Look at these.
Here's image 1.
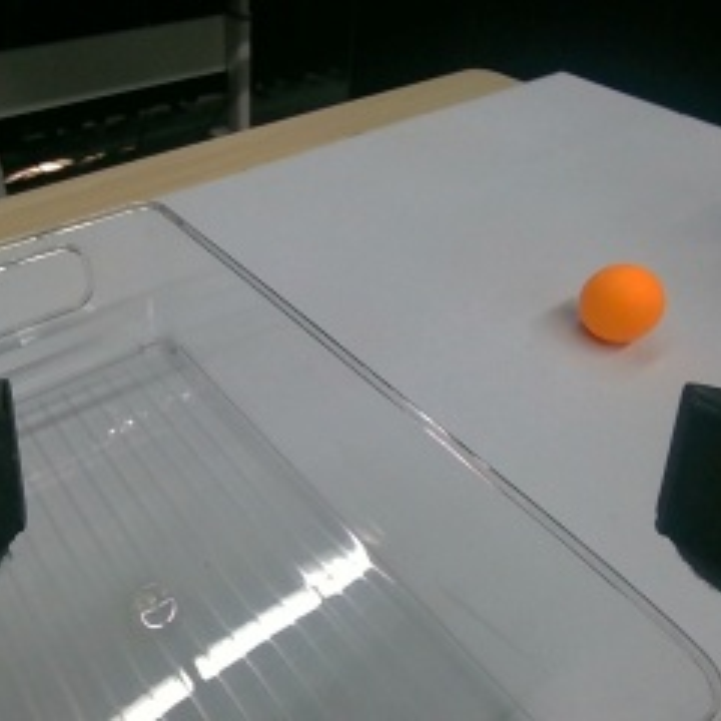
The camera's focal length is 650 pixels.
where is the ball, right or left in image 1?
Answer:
Right
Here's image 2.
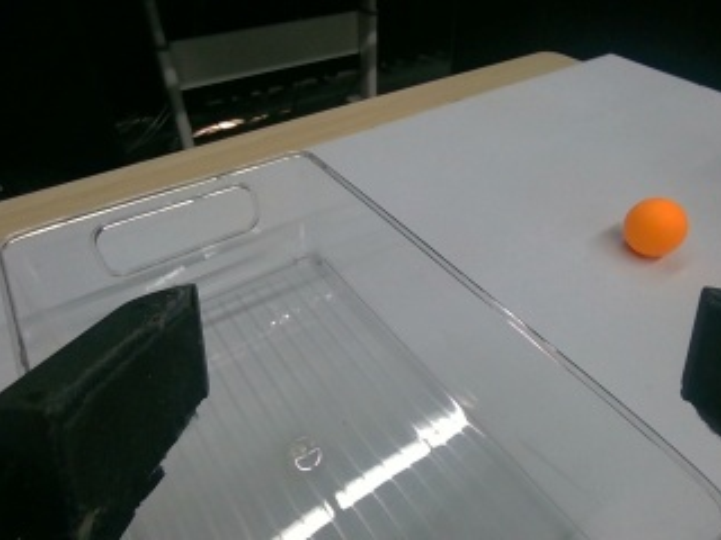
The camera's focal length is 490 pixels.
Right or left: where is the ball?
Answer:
Right
